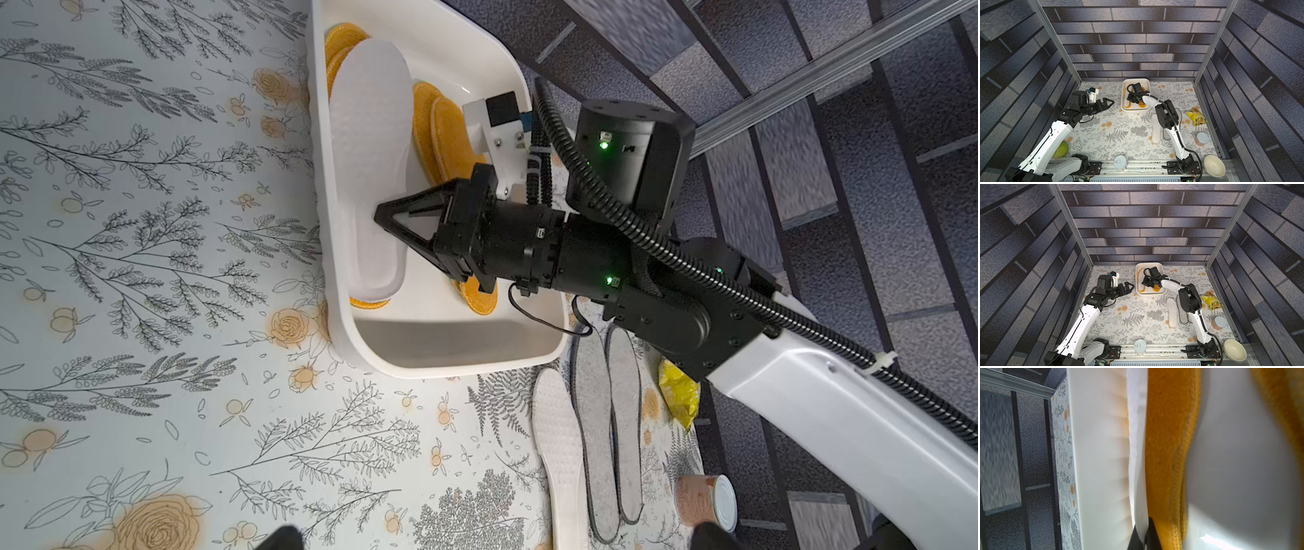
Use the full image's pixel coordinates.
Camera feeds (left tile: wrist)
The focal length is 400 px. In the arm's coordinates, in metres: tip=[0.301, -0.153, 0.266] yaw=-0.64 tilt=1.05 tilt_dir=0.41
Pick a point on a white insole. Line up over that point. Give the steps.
White insole: pixel (370, 147)
Spot straight below the gripper: (253, 506)
Offset right in the image ≈ 0.027 m
Offset up in the image ≈ 0.270 m
Image right, in the arm's axes = (cos(yaw), sin(yaw)) = (cos(-0.64), sin(-0.64)) = (0.802, -0.597)
Image up, in the arm's axes = (-sin(yaw), cos(yaw)) = (0.597, 0.802)
Move = offset right · image right + offset up · image up = 0.027 · (0.802, -0.597) + 0.270 · (0.597, 0.802) = (0.183, 0.200) m
New position = tip + move = (0.301, -0.153) + (0.183, 0.200) = (0.484, 0.047) m
Length of the move = √(0.183² + 0.200²) = 0.271 m
Lined up already (within 0.02 m)? 0.271 ≥ 0.02, so no
